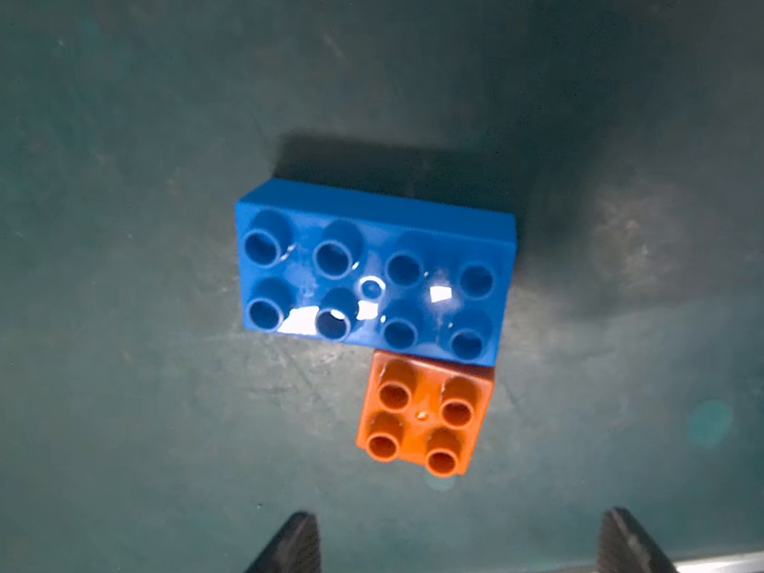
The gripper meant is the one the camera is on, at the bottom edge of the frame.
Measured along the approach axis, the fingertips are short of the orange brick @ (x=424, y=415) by 4 centimetres.
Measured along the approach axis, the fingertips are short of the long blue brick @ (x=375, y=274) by 4 centimetres.
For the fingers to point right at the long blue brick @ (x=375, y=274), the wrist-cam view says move up.
